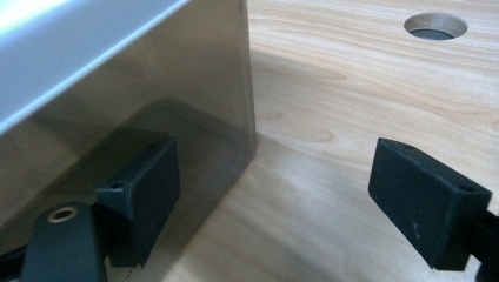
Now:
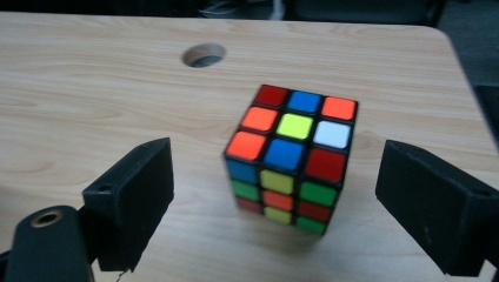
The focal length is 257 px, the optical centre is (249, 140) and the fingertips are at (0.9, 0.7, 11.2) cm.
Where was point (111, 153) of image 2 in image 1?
[347, 117]
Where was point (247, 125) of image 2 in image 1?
out of view
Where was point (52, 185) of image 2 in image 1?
[290, 136]
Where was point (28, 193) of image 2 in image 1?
[269, 139]
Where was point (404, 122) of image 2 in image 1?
out of view
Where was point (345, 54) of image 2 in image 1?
out of view
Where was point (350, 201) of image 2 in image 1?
out of view
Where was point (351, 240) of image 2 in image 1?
out of view
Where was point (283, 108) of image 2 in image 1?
out of view
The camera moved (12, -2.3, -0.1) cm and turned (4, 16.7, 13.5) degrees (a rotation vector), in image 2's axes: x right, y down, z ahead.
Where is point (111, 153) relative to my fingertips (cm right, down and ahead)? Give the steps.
Match in image 1: (347, 117)
Lens distortion: small
Without the rotation = (347, 117) rotated by (-4, -16.7, -13.5) degrees = (263, 124)
Parallax in x = 263 - 111 = 152 px
Pixels from centre = 263 - 249 = 14 px
Depth = (focal length * move right - pixels from centre * move ahead) / parallax = (257 * 12 - 14 * (-0.1)) / 152 = (3084 - (-1.4)) / 152 = 3085.4 / 152 = 20.3 cm
Right of the camera = (x - centre x) * depth / focal length = (111 - 249) * 20.3 / 257 = -10.9 cm
Down from the camera = (y - centre y) * depth / focal length = (153 - 140) * 20.3 / 257 = 1.0 cm
Offset = (right, down, depth) - fingertips = (-10.9, 1.0, 20.3) - (0.9, 0.7, 11.2) = (-11.8, 0.3, 9.1) cm
Between the fingers? no
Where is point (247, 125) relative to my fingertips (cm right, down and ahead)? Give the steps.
Match in image 1: out of view, so can't triangulate
Depth by eye ~ 12.9 cm
Right of the camera = (x - centre x) * depth / focal length = (247 - 249) * 12.9 / 257 = -0.1 cm
Down from the camera = (y - centre y) * depth / focal length = (125 - 140) * 12.9 / 257 = -0.8 cm
Offset = (right, down, depth) - fingertips = (-0.1, -0.8, 12.9) - (0.9, 0.7, 11.2) = (-1.0, -1.5, 1.7) cm
Between the fingers? no
